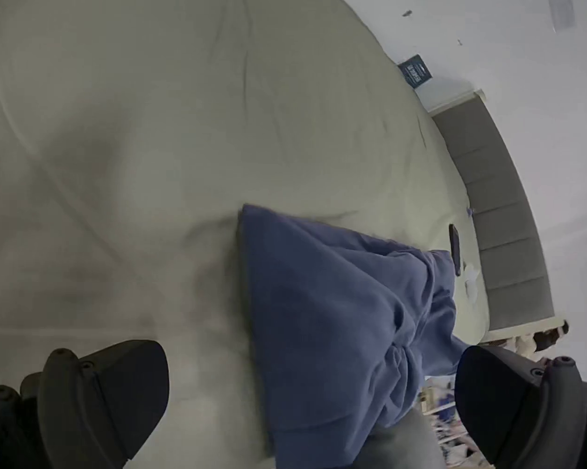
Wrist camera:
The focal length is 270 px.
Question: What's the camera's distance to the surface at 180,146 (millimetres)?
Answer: Around 143 millimetres.

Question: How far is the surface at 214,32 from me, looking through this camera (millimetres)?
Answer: Its depth is about 182 millimetres.

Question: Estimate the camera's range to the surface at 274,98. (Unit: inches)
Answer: About 9 inches from the camera.

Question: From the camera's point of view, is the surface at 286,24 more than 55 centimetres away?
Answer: Nope

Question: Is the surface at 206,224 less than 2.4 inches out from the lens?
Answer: Nope

